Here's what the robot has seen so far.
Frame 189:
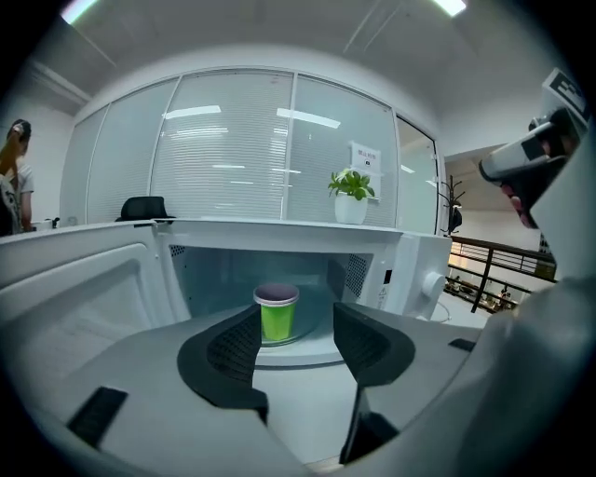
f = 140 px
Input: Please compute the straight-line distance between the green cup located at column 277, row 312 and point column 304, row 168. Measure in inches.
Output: 42.4
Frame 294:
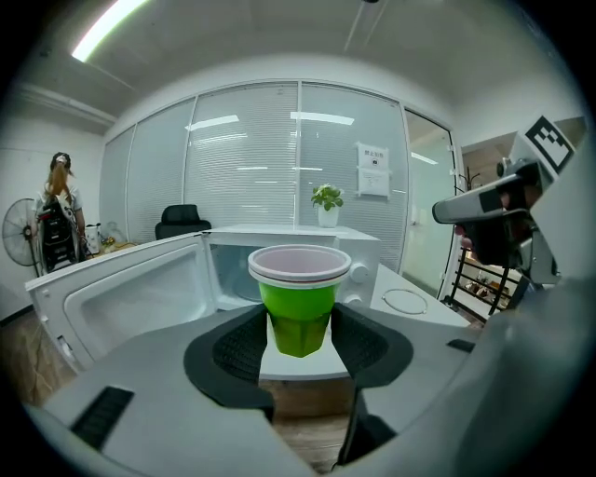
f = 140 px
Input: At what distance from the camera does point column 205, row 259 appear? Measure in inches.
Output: 14.0
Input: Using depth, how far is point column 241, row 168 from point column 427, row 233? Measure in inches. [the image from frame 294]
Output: 85.5
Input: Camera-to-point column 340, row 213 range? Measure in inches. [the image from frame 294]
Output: 49.1
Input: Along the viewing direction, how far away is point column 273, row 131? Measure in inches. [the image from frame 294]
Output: 43.8
